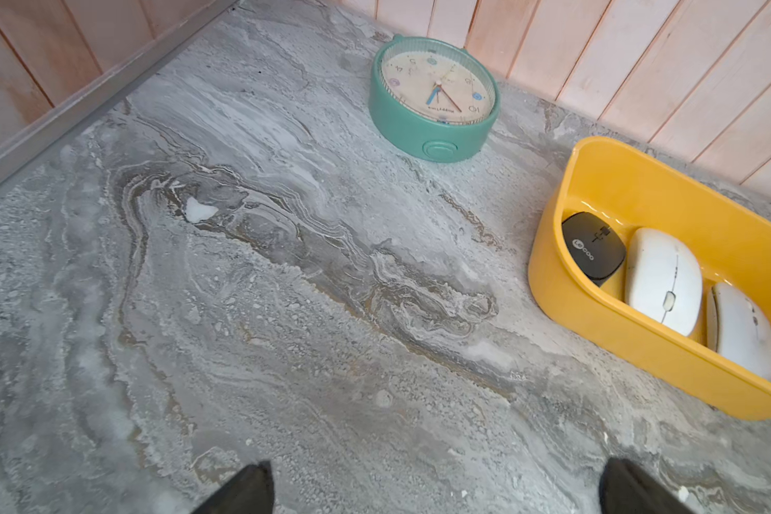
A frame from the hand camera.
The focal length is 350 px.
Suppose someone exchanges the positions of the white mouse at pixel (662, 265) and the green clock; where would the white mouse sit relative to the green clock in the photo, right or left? left
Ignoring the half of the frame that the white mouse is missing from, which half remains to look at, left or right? right
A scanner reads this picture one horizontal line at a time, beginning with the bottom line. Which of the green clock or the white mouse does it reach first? the white mouse
